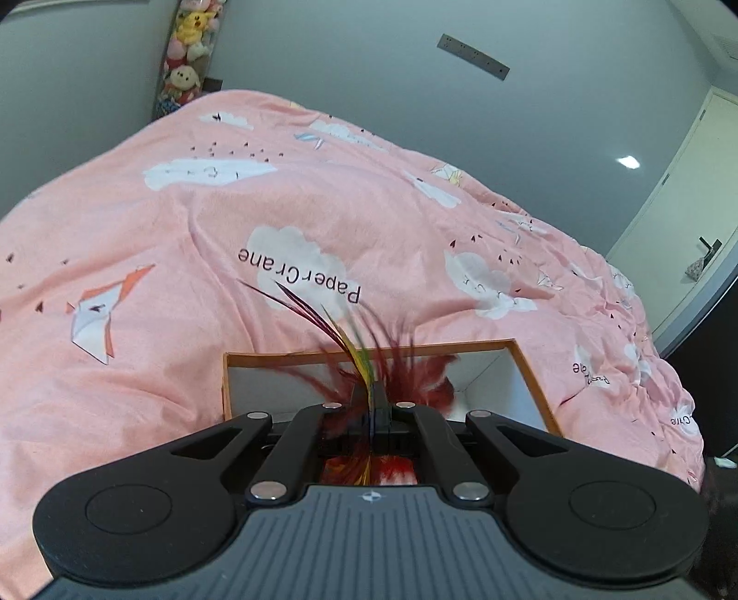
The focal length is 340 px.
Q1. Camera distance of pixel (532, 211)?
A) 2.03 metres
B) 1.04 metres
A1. A) 2.03 metres

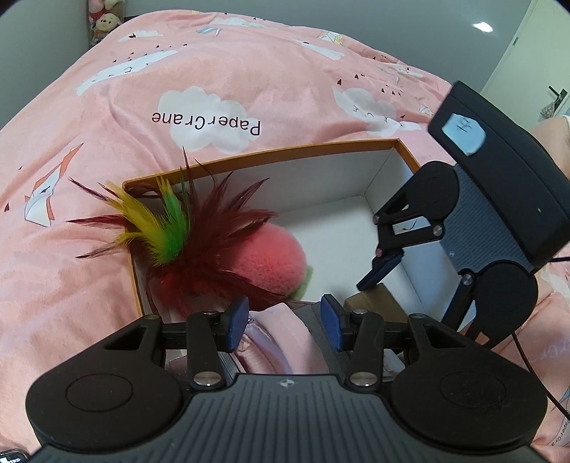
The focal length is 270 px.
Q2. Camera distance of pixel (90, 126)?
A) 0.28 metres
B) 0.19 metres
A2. A) 0.28 metres

